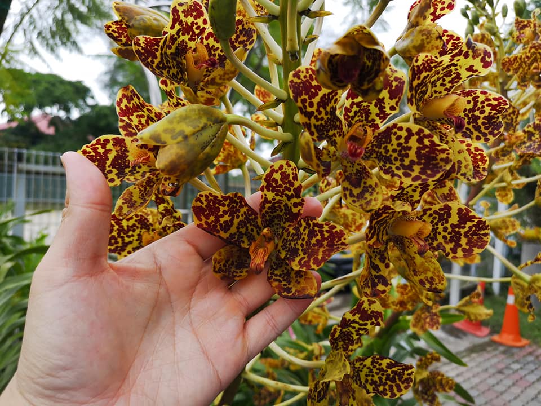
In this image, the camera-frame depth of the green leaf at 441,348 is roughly 0.940 meters.
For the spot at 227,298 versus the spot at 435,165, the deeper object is the spot at 227,298.
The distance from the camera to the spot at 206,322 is 0.614 meters.
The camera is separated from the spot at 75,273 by 0.549 meters.
